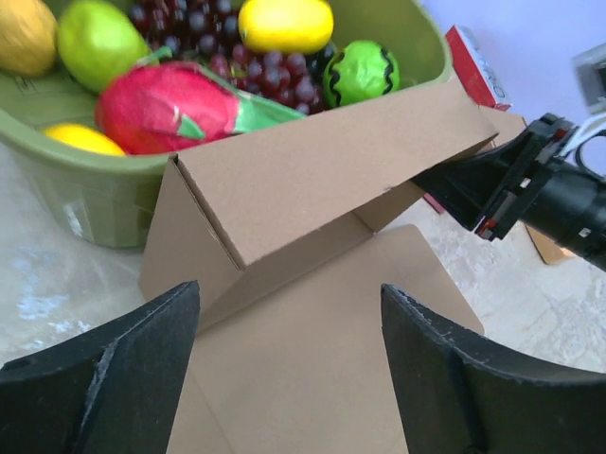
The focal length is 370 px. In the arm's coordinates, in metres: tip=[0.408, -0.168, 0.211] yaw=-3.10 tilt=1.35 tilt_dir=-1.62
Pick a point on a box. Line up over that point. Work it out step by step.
Box: at (258, 207)
Where the gripper would land: (207, 362)
Offset right in the picture ~ -0.012 m, ignoring height (the point only appears right of the landing spot because of the viewpoint)
Offset up in the picture ~ 0.044 m
Picture right, in the arm's axes = (cos(yaw), sin(yaw)) = (cos(-3.10), sin(-3.10)) = (-0.999, -0.042)
Picture up, in the arm's axes = (-sin(yaw), cos(yaw)) = (0.042, -0.999)
Move = offset right * picture right + offset up * picture up = -0.012 * (-0.999, -0.042) + 0.044 * (0.042, -0.999) = (0.014, -0.043) m
Target = tip + move = (0.408, -0.168) + (0.014, -0.043) = (0.422, -0.211) m
Length of the move = sqrt(0.014**2 + (-0.043)**2) = 0.045 m
Already lined up (within 0.02 m)? 0.045 >= 0.02, so no
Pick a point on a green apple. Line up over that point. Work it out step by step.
Green apple: at (99, 44)
Where the gripper would land: (207, 362)
Offset right in the picture ~ -0.129 m
Offset up in the picture ~ 0.221 m
Picture right, in the arm's axes = (cos(yaw), sin(yaw)) = (cos(-3.10), sin(-3.10)) = (-0.999, -0.042)
Picture up, in the arm's axes = (-sin(yaw), cos(yaw)) = (0.042, -0.999)
Move = offset right * picture right + offset up * picture up = -0.129 * (-0.999, -0.042) + 0.221 * (0.042, -0.999) = (0.138, -0.215) m
Target = tip + move = (0.408, -0.168) + (0.138, -0.215) = (0.546, -0.383) m
Length of the move = sqrt(0.138**2 + (-0.215)**2) = 0.255 m
Already lined up (within 0.02 m)? 0.255 >= 0.02, so no
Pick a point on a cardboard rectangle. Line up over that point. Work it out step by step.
Cardboard rectangle: at (289, 377)
Where the gripper would land: (207, 362)
Offset right in the picture ~ 0.074 m
Offset up in the picture ~ -0.009 m
Picture right, in the arm's axes = (cos(yaw), sin(yaw)) = (cos(-3.10), sin(-3.10)) = (-0.999, -0.042)
Picture up, in the arm's axes = (-sin(yaw), cos(yaw)) = (0.042, -0.999)
Move = offset right * picture right + offset up * picture up = 0.074 * (-0.999, -0.042) + (-0.009) * (0.042, -0.999) = (-0.074, 0.006) m
Target = tip + move = (0.408, -0.168) + (-0.074, 0.006) = (0.334, -0.162) m
Length of the move = sqrt((-0.074)**2 + 0.006**2) = 0.074 m
Already lined up (within 0.02 m)? 0.074 >= 0.02, so no
